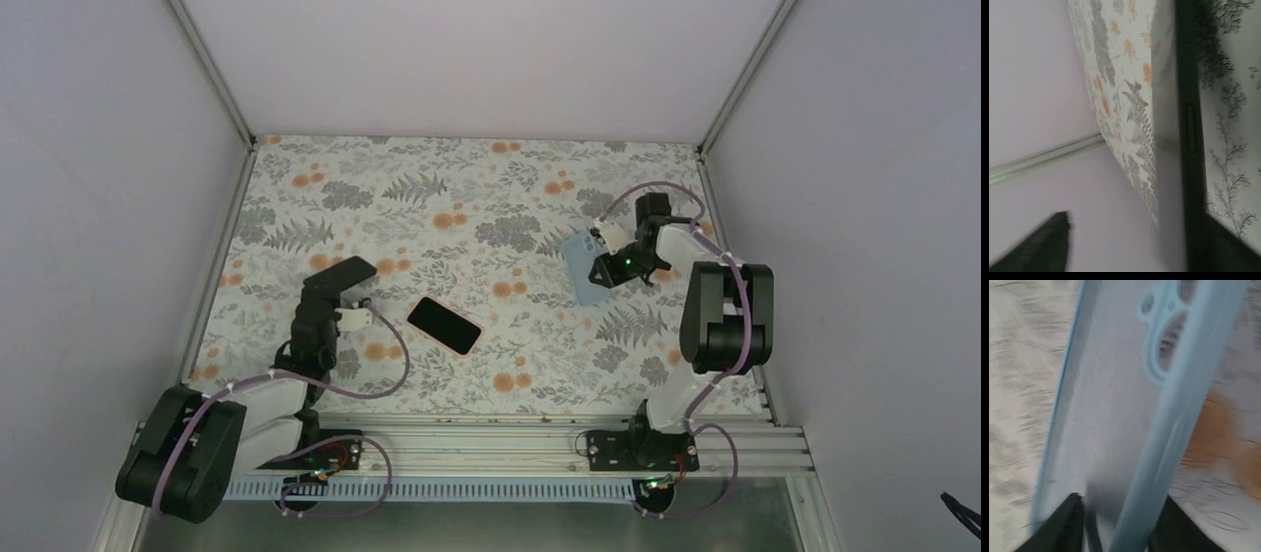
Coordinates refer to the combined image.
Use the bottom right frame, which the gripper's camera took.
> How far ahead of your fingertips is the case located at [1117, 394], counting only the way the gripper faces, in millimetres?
39mm.
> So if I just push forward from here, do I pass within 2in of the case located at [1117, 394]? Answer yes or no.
Yes.
